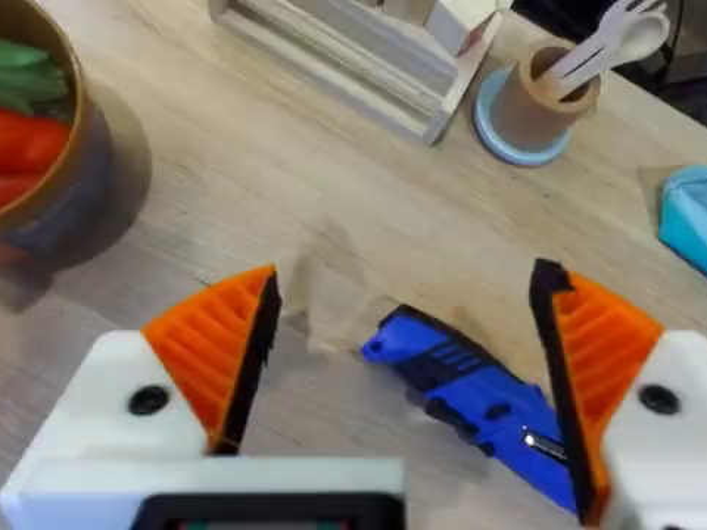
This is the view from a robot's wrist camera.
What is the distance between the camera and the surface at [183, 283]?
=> around 34.7cm
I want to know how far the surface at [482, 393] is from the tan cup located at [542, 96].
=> around 19.4cm
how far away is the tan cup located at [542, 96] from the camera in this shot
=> around 34.1cm
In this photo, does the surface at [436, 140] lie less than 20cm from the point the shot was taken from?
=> no
